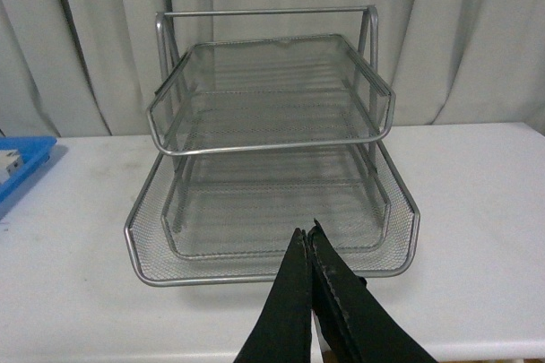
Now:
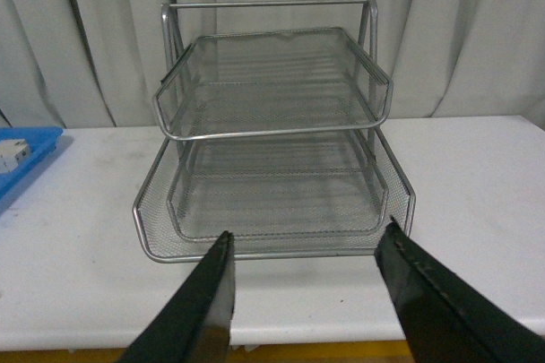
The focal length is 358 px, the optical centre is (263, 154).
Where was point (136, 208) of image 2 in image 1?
[128, 228]
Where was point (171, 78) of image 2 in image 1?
[166, 89]
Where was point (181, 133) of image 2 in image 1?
[176, 147]
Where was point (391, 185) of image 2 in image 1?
[394, 200]
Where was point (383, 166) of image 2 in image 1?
[385, 180]
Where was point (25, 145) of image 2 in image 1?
[17, 156]
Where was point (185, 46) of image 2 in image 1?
[180, 54]
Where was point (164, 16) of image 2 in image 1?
[158, 25]
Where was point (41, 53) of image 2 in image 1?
[34, 61]
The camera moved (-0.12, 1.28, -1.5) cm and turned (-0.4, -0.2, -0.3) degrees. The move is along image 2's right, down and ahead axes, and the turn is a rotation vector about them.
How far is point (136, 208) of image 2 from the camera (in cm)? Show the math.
Match in image 1: (128, 228)
Lens distortion: small
Without the rotation = (128, 228) rotated by (0.4, 0.2, 0.3) degrees = (129, 225)
Parallax in y = 225 - 208 = 17 px
Pixels from centre = 225 - 154 = 71 px
Depth = (focal length * move down - pixels from centre * move ahead) / parallax = (358 * 1.28 - 71 * (-1.5)) / 17 = (458.24 - (-106.5)) / 17 = 564.74 / 17 = 33.2 cm
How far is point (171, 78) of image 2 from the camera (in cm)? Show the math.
Match in image 1: (166, 89)
Lens distortion: small
Without the rotation = (166, 89) rotated by (0.4, 0.2, 0.3) degrees = (168, 86)
Parallax in y = 86 - 78 = 8 px, too small to triangulate
Estimated depth ~ 44.9 cm
